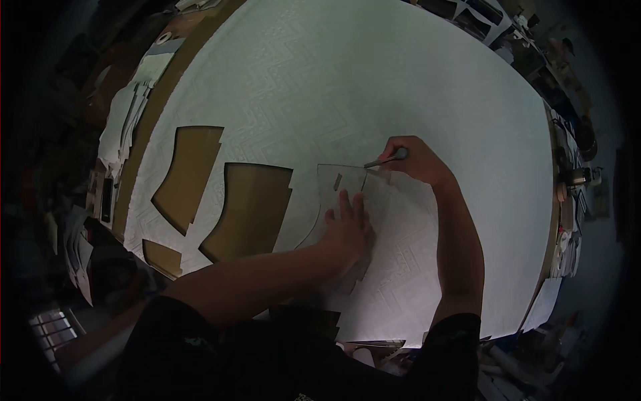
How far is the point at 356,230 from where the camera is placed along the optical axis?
360mm

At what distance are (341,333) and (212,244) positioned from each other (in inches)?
14.39

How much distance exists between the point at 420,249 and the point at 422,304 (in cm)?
14.7

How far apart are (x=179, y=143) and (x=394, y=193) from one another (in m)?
0.551

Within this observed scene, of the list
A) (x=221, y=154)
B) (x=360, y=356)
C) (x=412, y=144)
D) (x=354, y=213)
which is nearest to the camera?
(x=412, y=144)

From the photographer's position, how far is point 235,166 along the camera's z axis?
0.436m

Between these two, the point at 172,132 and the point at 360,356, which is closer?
the point at 172,132

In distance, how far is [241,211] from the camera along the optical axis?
425 mm

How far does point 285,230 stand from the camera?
16.45 inches

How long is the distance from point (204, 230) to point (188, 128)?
0.894 feet

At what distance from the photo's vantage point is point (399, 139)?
34.2cm

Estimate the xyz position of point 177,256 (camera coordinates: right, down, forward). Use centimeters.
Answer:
(-35.3, 15.4, 41.4)

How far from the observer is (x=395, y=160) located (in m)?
0.356

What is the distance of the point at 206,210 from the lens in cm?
42.4

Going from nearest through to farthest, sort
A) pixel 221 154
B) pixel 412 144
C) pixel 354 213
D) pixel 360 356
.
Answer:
pixel 412 144
pixel 354 213
pixel 221 154
pixel 360 356

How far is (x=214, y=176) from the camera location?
0.432 m

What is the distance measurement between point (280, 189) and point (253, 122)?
6.92 inches

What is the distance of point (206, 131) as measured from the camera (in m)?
0.444

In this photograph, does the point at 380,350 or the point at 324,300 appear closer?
the point at 324,300

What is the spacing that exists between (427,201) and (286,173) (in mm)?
326

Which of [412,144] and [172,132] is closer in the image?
[412,144]

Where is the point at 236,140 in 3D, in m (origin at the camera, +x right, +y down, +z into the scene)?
(-0.187, -0.129, 0.439)

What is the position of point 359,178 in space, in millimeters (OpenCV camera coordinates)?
(90, -36, 427)
